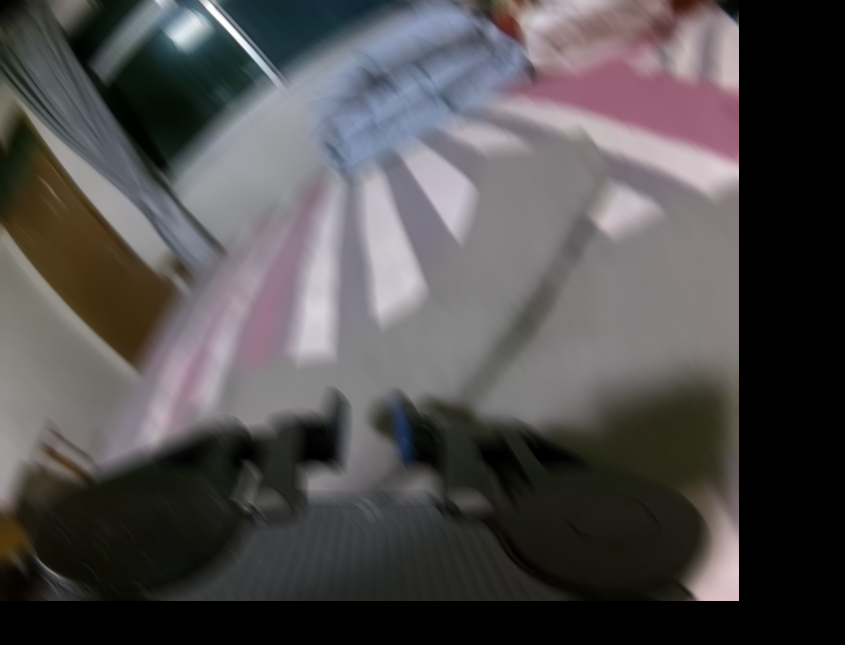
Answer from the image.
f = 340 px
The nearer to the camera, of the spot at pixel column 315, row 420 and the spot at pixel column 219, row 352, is the spot at pixel column 315, row 420.
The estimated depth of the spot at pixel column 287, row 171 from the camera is 1.45 metres.
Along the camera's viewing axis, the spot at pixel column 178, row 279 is 1.65 metres out.
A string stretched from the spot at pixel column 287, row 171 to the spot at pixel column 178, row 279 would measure 0.83 metres.
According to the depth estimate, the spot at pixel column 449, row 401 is 0.19 metres from the camera.
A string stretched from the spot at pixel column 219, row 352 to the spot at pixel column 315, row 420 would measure 0.45 metres.
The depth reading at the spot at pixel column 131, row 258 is 1.53 metres.
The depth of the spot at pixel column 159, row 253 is 1.56 metres.
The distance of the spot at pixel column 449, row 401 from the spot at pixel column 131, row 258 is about 1.94 metres.
